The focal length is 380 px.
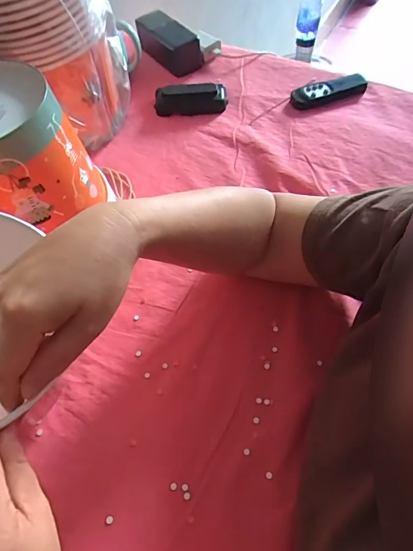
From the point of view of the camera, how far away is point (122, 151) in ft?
1.80

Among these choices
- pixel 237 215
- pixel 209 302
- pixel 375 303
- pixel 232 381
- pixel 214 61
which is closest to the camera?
pixel 375 303

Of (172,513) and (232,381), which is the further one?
(232,381)

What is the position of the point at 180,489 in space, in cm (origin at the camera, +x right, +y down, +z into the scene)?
(-2.2, 18.2, 32.3)

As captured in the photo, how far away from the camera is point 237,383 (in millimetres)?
365

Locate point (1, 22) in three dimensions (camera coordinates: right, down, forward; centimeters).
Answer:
(-20.7, -25.6, 38.6)

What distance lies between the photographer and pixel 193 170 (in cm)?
51.7

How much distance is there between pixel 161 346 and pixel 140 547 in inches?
6.61

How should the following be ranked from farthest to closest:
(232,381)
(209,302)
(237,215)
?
(209,302) > (232,381) > (237,215)

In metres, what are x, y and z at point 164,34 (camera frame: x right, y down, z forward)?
(-0.065, -0.378, 0.599)

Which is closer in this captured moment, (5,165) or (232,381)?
(5,165)

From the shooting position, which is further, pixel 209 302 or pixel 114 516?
pixel 209 302

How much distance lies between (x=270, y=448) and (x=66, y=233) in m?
0.25

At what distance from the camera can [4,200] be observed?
0.34 meters

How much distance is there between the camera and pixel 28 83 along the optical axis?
34.5 cm

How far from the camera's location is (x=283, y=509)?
30.9 centimetres

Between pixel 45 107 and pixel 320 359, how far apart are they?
339mm

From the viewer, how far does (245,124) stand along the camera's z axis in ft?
1.84

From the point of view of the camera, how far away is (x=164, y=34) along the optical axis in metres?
0.60

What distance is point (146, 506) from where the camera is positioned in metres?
0.32

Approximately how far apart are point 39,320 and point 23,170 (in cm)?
18.1

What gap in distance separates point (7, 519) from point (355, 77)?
0.66 metres

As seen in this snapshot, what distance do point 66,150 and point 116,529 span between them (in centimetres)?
33.4
